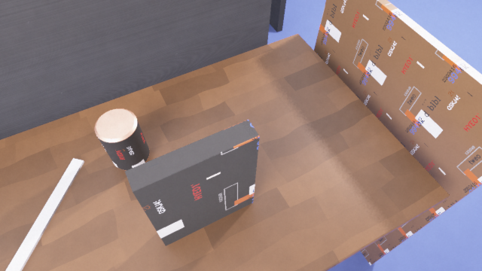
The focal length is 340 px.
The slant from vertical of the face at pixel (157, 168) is 90°.
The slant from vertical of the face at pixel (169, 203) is 0°.
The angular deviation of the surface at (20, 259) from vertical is 89°.
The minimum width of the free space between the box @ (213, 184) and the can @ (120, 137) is 13.6 cm.
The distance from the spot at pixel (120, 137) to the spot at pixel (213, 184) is 20.1 cm.
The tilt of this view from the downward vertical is 34°.
